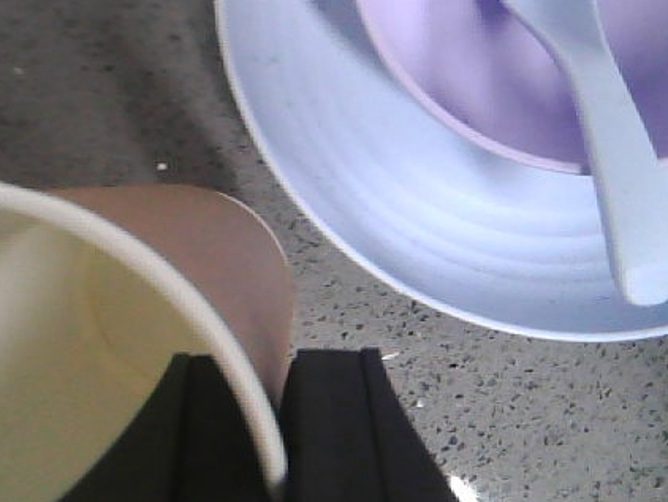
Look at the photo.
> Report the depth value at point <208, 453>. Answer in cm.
That's 9.5 cm.
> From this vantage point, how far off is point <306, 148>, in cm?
25.0 cm.
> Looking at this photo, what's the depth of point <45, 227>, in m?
Maybe 0.165 m.
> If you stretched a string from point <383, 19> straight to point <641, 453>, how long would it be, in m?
Around 0.166 m.
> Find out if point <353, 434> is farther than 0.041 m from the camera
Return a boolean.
True
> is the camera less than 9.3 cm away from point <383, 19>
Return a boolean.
False
